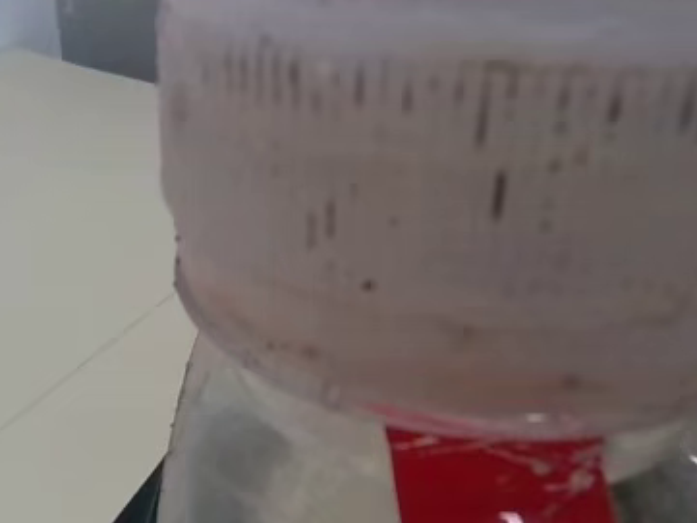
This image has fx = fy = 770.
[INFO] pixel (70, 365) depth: 36.7 centimeters
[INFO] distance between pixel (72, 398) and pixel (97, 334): 5.3 centimeters
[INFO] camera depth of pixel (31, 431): 32.1 centimeters
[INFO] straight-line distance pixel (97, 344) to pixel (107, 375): 2.8 centimeters
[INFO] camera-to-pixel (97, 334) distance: 39.1 centimeters
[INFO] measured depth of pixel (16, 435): 31.8 centimeters
